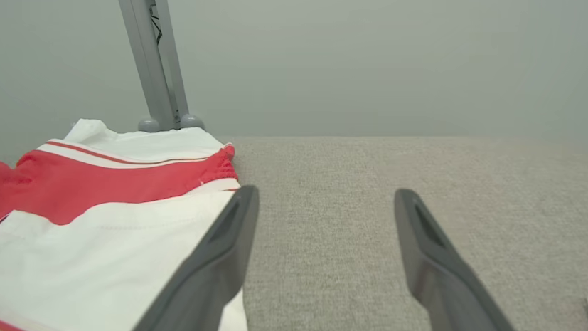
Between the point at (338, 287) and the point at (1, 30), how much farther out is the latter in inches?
15.3 inches
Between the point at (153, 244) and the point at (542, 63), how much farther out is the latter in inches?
14.0 inches
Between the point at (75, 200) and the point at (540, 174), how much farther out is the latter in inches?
1.7 inches
